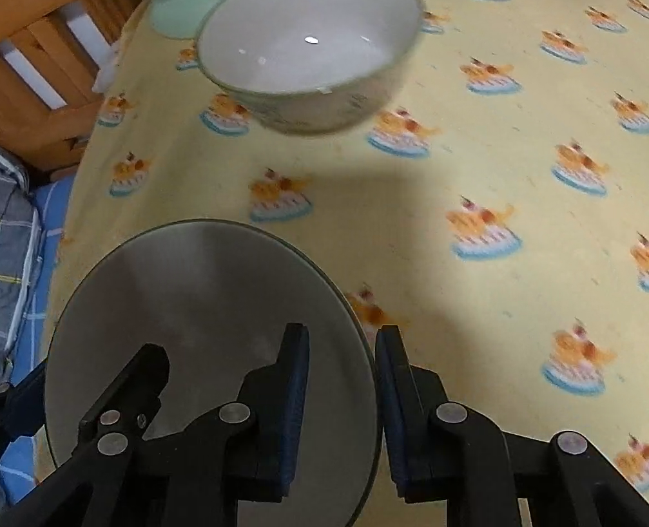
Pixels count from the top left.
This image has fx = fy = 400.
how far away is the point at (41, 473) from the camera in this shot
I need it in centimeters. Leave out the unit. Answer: 18.2
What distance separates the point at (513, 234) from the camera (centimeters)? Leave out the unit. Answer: 19.5
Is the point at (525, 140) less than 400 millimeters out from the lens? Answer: yes
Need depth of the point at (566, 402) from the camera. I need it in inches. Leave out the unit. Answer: 6.4
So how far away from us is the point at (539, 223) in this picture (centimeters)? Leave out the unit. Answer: 19.4
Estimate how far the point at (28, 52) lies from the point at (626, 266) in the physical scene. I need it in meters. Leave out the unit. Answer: 0.745
